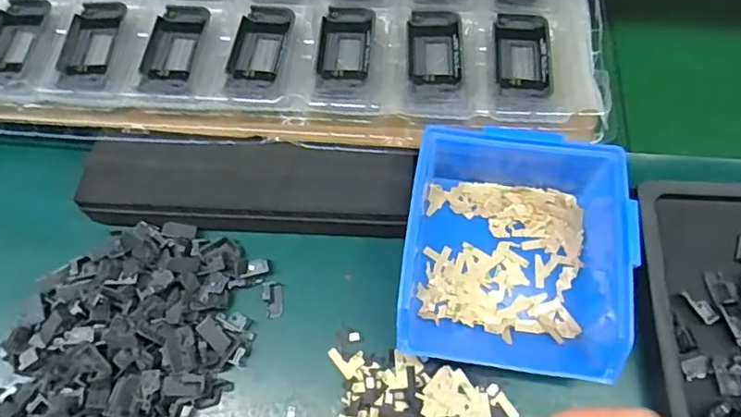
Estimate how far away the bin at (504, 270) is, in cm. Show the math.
Endpoints: (522, 130), (522, 372)
Actual span ≈ 14.7 cm
Span in the image = 372 - 130 = 242 px
Focal length ≈ 560 px
Distance from the camera = focal length × actual span / span in the image = 560 × 14.7 / 242 = 34.0 cm
